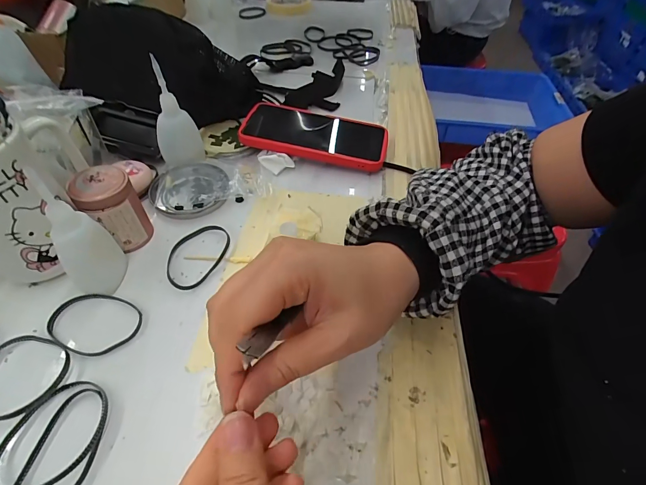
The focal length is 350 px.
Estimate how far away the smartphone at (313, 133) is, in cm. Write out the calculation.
Edge pixels: (242, 122), (386, 151)
True size across the line of sight ≈ 17.5 cm
Apparent size = √((386 − 242)² + (151 − 122)²) = 147 px
Distance from the camera = focal length × true size ÷ apparent size = 350 × 17.5 ÷ 147 = 41.7 cm
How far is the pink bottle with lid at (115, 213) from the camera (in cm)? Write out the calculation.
Edge pixels: (89, 167), (131, 252)
True size across the line of sight ≈ 8.2 cm
Apparent size = √((131 − 89)² + (252 − 167)²) = 95 px
Distance from the camera = focal length × true size ÷ apparent size = 350 × 8.2 ÷ 95 = 30.2 cm
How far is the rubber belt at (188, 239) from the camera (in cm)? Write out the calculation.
Edge pixels: (222, 227), (171, 284)
True size across the line of sight ≈ 6.9 cm
Apparent size = √((222 − 171)² + (284 − 227)²) = 76 px
Distance from the camera = focal length × true size ÷ apparent size = 350 × 6.9 ÷ 76 = 31.8 cm
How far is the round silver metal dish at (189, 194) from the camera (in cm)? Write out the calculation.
Edge pixels: (148, 197), (230, 180)
True size across the line of sight ≈ 8.6 cm
Apparent size = √((230 − 148)² + (197 − 180)²) = 84 px
Distance from the camera = focal length × true size ÷ apparent size = 350 × 8.6 ÷ 84 = 35.8 cm
